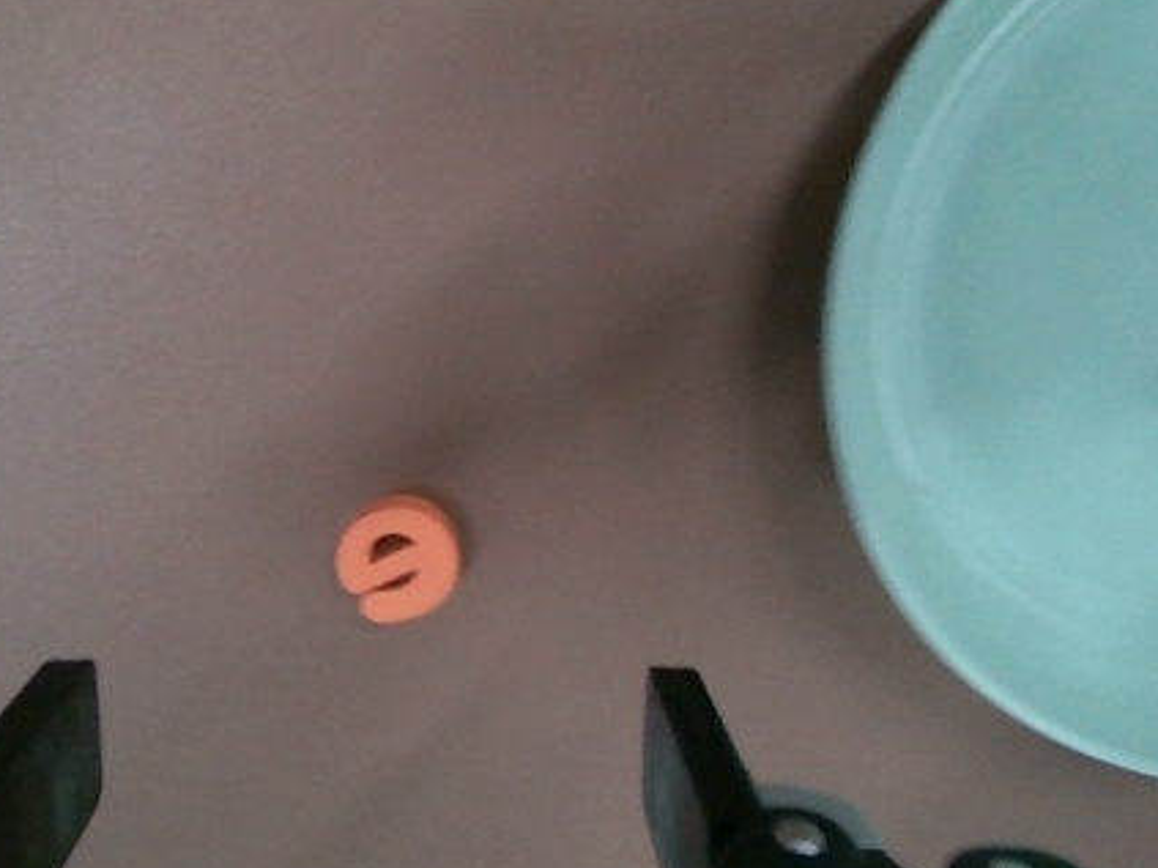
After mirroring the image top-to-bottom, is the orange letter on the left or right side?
left
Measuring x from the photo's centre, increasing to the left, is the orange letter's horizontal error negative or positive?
positive
